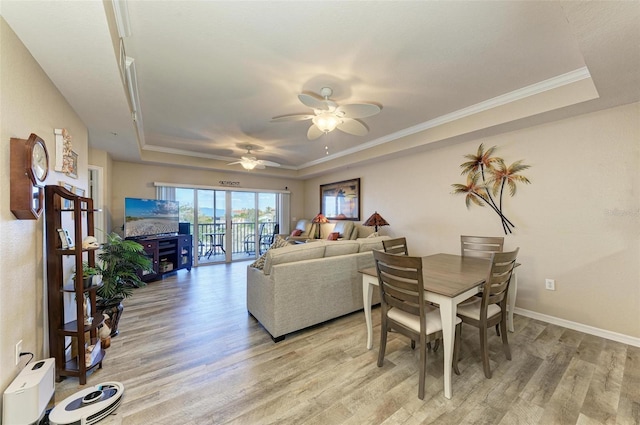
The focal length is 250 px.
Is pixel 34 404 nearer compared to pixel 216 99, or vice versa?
pixel 34 404

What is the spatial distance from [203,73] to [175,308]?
9.65 ft

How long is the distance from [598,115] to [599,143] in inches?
11.7

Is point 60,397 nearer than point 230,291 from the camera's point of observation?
Yes

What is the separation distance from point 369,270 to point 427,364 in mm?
918

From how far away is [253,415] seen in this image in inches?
62.7

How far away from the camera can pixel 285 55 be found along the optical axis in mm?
2096

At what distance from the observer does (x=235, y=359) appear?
220 centimetres

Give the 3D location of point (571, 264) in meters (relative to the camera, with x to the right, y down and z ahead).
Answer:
(2.85, 0.59, 2.78)

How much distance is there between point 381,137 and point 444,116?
45.5 inches

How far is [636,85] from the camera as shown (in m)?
2.08

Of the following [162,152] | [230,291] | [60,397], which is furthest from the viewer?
[162,152]

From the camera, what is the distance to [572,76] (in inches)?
93.4

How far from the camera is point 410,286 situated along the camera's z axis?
180 centimetres

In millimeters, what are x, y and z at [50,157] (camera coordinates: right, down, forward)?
(-2221, -453, 2020)

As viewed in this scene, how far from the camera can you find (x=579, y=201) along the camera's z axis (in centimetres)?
272

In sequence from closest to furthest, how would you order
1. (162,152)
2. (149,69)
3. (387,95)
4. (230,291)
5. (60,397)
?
(60,397), (149,69), (387,95), (230,291), (162,152)

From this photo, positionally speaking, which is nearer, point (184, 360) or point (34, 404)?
point (34, 404)

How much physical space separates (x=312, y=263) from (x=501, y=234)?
8.67 feet

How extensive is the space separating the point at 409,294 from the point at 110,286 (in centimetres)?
273

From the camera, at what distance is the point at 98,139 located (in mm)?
3518

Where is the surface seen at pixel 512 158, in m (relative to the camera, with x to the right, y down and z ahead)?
(2.52, -0.71, 3.21)

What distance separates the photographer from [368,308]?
2357mm
